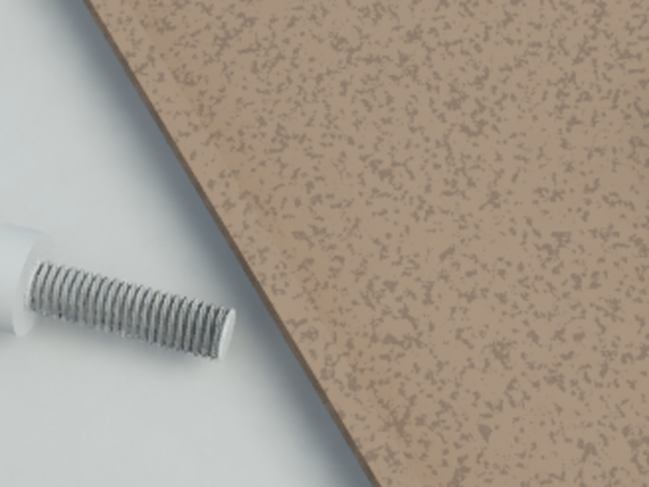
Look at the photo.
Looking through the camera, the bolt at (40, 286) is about 15.4 cm away.
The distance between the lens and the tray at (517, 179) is 16.8 cm.
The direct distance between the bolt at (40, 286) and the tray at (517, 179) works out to 7.0 cm.
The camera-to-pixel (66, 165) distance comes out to 17.0 cm.
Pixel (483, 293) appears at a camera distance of 16.3 cm.
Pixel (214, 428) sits 16.0 cm from the camera.
